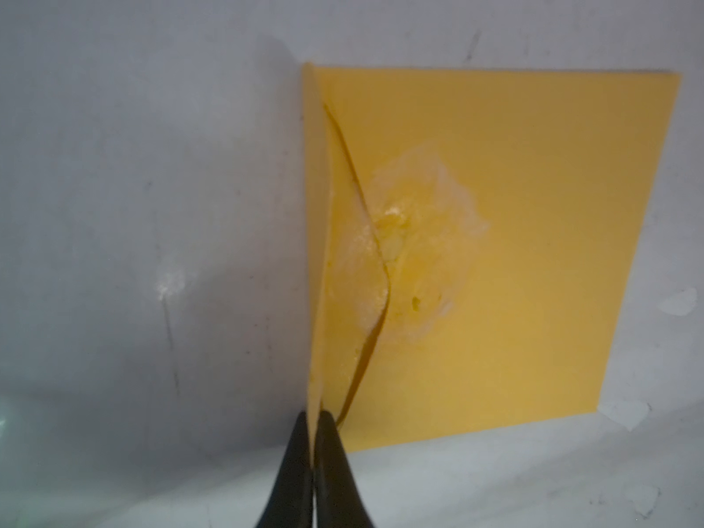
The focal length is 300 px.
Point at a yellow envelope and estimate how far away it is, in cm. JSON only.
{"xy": [479, 180], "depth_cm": 8.0}
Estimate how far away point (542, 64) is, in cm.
7.5
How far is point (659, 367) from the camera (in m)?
0.12
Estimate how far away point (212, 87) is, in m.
0.07
